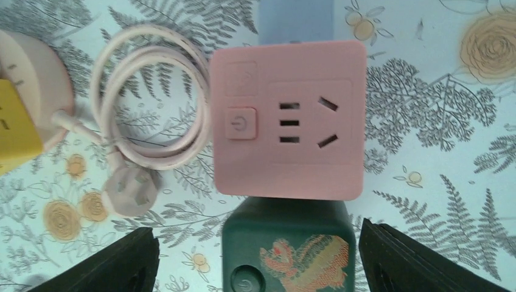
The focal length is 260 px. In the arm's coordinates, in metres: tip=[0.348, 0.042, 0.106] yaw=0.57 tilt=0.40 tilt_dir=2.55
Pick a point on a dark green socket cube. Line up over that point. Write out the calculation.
Dark green socket cube: pixel (289, 243)
Going straight down, the gripper lands at: (269, 228)
Gap right in the image ≈ 0.008 m
Gap up in the image ≈ -0.005 m
Image right, in the arm's axes = (cos(yaw), sin(yaw)) = (cos(0.57), sin(0.57)) = (0.842, 0.540)
Image up, in the arm's axes = (-sin(yaw), cos(yaw)) = (-0.540, 0.842)
Move = gap right * image right + gap up * image up = 0.008 * (0.842, 0.540) + (-0.005) * (-0.540, 0.842) = (0.009, 0.000) m
New position = tip + move = (0.348, 0.042) + (0.009, 0.000) = (0.357, 0.042) m
Distance to move = sqrt(0.009^2 + 0.000^2) = 0.009 m
Already lined up (within 0.02 m)? 0.009 < 0.02, so yes
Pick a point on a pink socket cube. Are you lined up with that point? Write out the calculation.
Pink socket cube: pixel (289, 87)
Going straight down, the gripper lands at: (269, 228)
Gap right in the image ≈ 0.009 m
Gap up in the image ≈ 0.056 m
Image right, in the arm's axes = (cos(yaw), sin(yaw)) = (cos(0.57), sin(0.57)) = (0.842, 0.540)
Image up, in the arm's axes = (-sin(yaw), cos(yaw)) = (-0.540, 0.842)
Move = gap right * image right + gap up * image up = 0.009 * (0.842, 0.540) + 0.056 * (-0.540, 0.842) = (-0.023, 0.052) m
New position = tip + move = (0.348, 0.042) + (-0.023, 0.052) = (0.325, 0.094) m
Distance to move = sqrt((-0.023)^2 + 0.052^2) = 0.057 m
Lined up (within 0.02 m)? 0.057 >= 0.02, so no
